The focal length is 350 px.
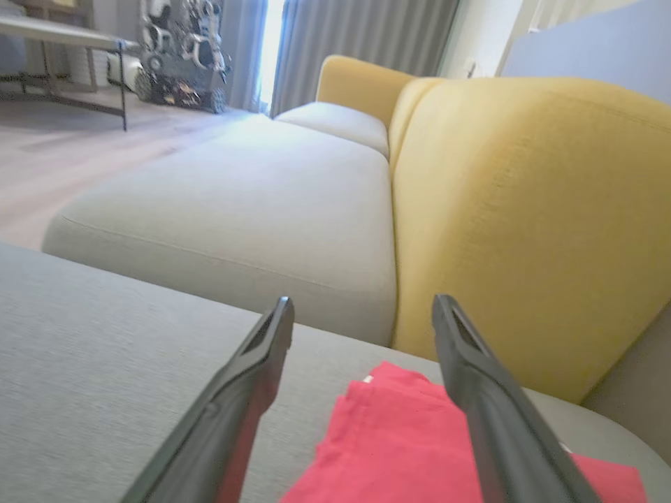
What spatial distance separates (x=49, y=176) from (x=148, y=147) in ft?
2.005

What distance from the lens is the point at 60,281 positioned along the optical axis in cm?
34.3

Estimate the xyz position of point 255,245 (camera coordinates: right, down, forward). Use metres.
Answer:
(-0.122, -0.008, 0.537)

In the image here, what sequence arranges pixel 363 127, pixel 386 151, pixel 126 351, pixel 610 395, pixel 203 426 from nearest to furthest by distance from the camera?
pixel 203 426, pixel 126 351, pixel 610 395, pixel 386 151, pixel 363 127

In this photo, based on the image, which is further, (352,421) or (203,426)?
(352,421)

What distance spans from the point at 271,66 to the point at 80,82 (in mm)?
1543

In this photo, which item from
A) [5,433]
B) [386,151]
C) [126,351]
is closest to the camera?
[5,433]

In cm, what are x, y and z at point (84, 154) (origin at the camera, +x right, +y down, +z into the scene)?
(-113.9, -44.1, 164.4)

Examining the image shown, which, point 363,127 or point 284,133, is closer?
point 284,133

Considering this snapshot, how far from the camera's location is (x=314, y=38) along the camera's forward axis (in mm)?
3238

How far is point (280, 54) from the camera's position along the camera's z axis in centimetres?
331.9

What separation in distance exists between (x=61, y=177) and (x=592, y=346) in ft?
5.698

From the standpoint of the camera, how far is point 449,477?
0.179 meters

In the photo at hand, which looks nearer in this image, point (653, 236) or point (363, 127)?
point (653, 236)

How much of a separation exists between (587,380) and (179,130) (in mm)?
2548

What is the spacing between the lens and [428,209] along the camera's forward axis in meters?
0.565

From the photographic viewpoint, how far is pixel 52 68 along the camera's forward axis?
2448 millimetres

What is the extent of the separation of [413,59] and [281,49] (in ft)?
3.967

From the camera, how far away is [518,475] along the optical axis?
0.052 m

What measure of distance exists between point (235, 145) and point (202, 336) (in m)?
0.752

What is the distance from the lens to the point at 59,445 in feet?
0.653

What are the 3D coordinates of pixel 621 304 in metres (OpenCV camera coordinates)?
(0.358, 0.065, 0.399)

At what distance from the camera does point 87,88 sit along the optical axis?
8.947ft
